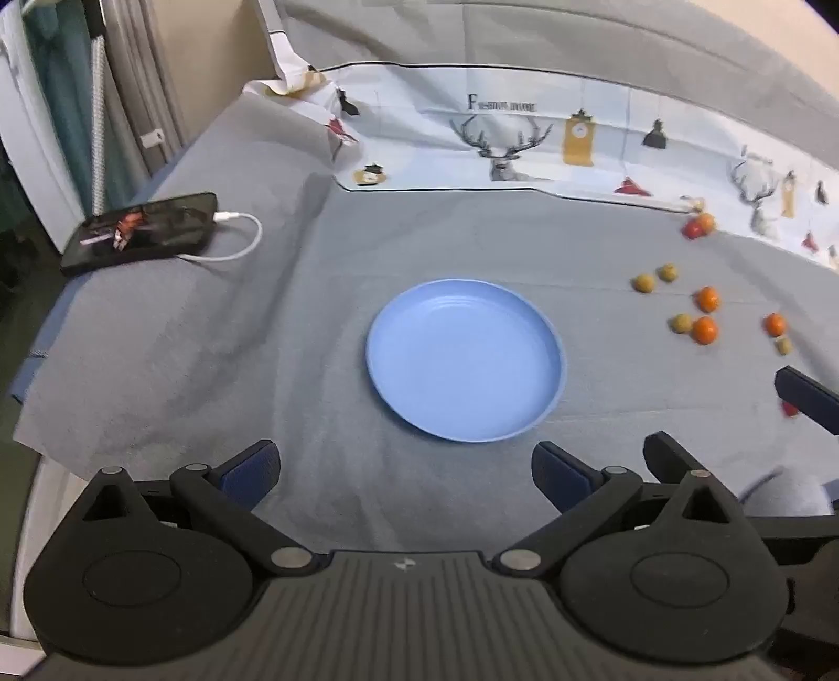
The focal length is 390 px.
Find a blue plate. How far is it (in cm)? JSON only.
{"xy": [461, 355], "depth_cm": 39.3}
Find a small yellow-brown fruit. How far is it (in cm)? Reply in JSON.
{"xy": [680, 325], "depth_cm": 41.0}
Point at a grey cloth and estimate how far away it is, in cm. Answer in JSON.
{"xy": [176, 362], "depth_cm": 24.7}
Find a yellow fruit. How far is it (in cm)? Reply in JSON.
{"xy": [645, 284], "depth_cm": 44.9}
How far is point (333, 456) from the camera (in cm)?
33.4
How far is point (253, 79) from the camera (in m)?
0.702
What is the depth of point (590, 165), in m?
0.624
